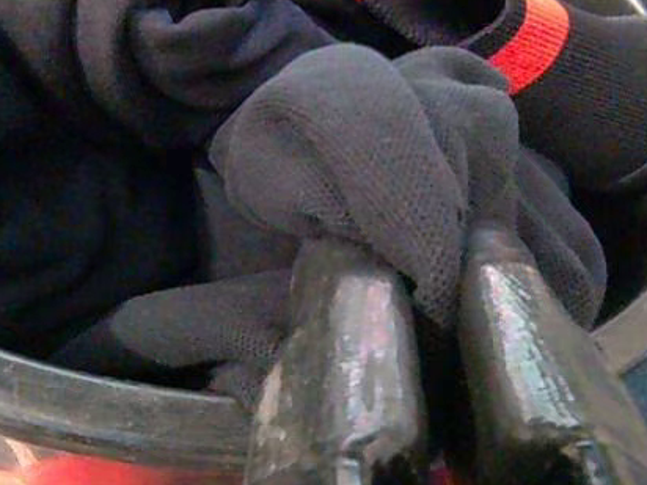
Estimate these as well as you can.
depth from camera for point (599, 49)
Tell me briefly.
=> Point (599, 49) has a depth from the camera of 19.8 cm.
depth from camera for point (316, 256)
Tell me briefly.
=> Point (316, 256) has a depth from the camera of 7.5 cm.
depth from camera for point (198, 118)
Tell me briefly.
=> Point (198, 118) has a depth from the camera of 17.3 cm.
